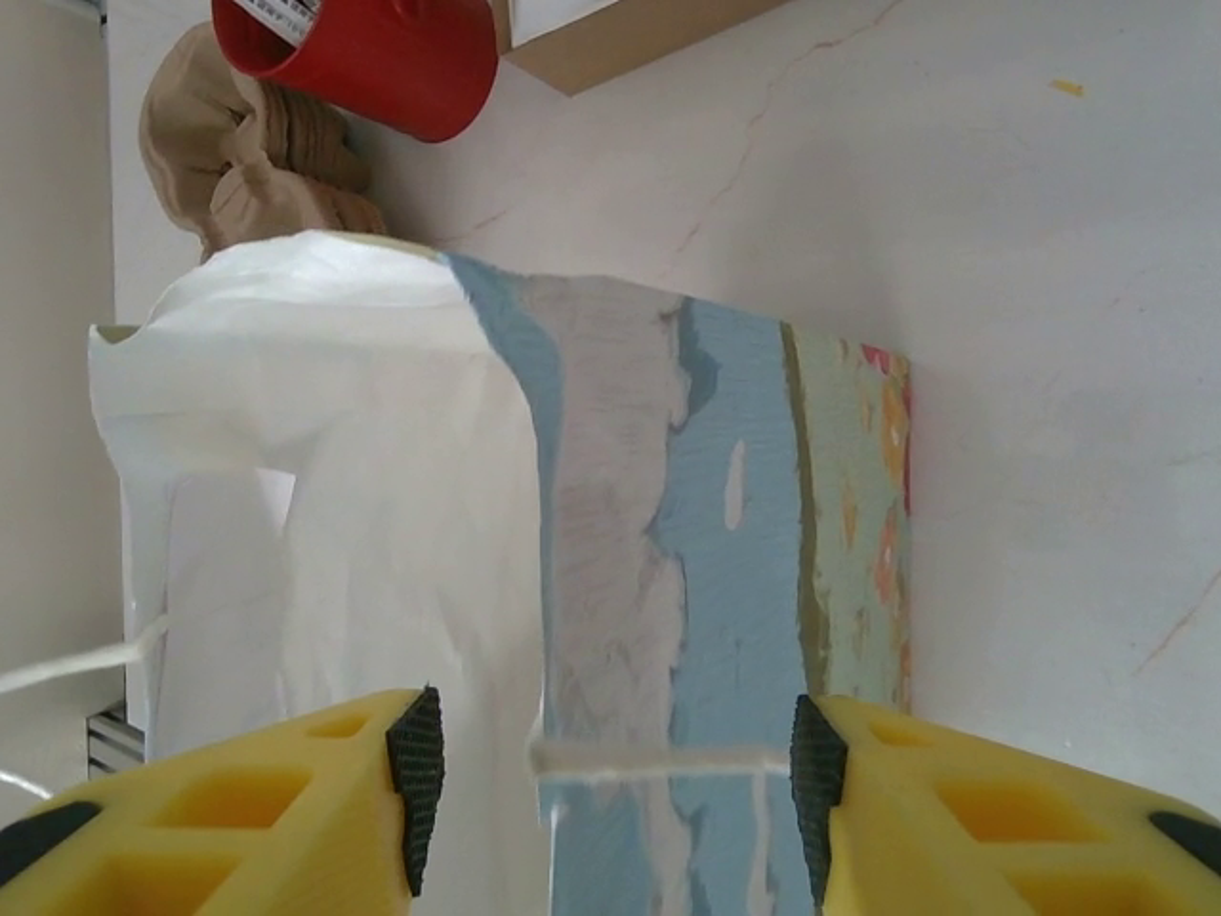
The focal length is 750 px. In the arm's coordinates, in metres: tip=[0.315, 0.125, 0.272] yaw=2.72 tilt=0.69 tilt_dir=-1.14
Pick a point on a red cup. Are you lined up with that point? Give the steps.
Red cup: at (363, 58)
Spot straight below the gripper: (940, 520)
Gap right in the picture: about -0.256 m
Gap up in the picture: about 0.221 m
Picture right, in the arm's axes = (cos(yaw), sin(yaw)) = (cos(2.72), sin(2.72)) = (-0.912, 0.409)
Picture up, in the arm's axes = (-sin(yaw), cos(yaw)) = (-0.409, -0.912)
Move = gap right * picture right + gap up * picture up = -0.256 * (-0.912, 0.409) + 0.221 * (-0.409, -0.912) = (0.143, -0.306) m
Target = tip + move = (0.315, 0.125) + (0.143, -0.306) = (0.458, -0.181) m
Length of the move = sqrt(0.143^2 + (-0.306)^2) = 0.338 m
Lined up (within 0.02 m)? 0.338 >= 0.02, so no
